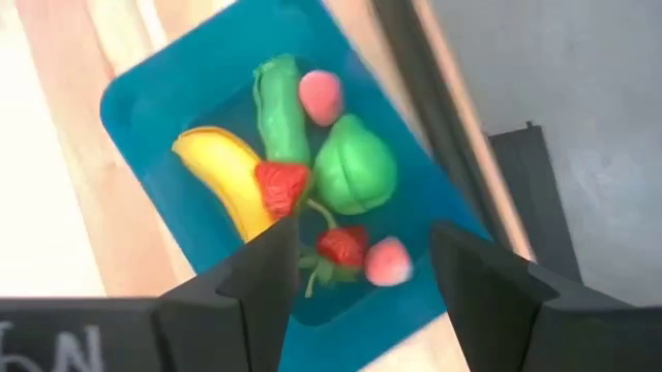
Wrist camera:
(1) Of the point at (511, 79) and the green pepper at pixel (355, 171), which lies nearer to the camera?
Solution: Should be the green pepper at pixel (355, 171).
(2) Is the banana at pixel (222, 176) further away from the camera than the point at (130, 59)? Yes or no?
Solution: No.
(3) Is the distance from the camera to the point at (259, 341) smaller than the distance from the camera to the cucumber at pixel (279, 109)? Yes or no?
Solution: Yes.
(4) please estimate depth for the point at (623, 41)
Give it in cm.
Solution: Depth: 107.6 centimeters.
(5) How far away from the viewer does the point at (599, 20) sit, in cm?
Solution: The depth is 108.5 centimeters.
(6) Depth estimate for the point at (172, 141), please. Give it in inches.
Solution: About 7.7 inches.
